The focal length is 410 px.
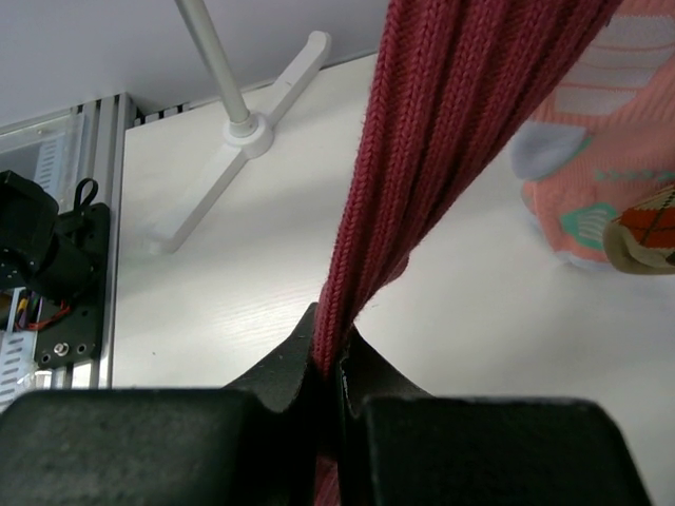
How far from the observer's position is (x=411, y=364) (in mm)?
365

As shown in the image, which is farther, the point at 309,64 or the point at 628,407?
the point at 309,64

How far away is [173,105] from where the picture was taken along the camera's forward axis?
0.644 meters

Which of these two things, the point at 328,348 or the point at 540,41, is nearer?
the point at 540,41

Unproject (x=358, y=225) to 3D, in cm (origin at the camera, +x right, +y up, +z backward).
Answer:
(0.4, 0.7, -8.7)

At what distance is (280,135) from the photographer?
1.700 ft

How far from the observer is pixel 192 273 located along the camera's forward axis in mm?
449

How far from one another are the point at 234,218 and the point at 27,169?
341 mm

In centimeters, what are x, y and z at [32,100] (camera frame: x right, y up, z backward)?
(-44.3, 22.6, -59.2)

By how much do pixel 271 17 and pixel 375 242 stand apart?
1.895 feet

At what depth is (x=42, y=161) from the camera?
0.573 m

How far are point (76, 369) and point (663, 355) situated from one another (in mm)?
542

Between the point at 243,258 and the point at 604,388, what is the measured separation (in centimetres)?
35.4

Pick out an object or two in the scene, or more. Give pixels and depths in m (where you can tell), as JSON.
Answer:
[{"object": "maroon sock", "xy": [443, 138], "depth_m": 0.084}, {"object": "pink sock", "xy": [591, 201]}]

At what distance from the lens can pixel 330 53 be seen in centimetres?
58.0

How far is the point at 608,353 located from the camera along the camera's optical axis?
340mm

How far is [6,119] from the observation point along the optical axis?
1.985 feet

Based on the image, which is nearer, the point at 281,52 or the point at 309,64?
the point at 309,64
